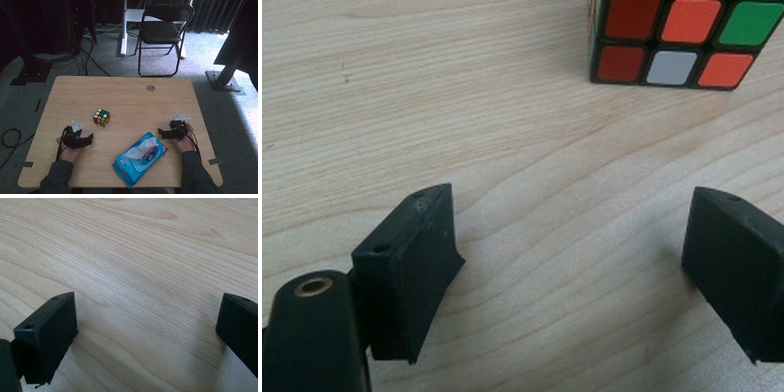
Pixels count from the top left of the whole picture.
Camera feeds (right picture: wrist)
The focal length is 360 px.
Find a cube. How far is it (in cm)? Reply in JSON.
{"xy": [684, 42], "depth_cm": 11.8}
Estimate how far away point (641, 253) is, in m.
0.105
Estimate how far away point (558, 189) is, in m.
0.115
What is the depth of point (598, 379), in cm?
8.9
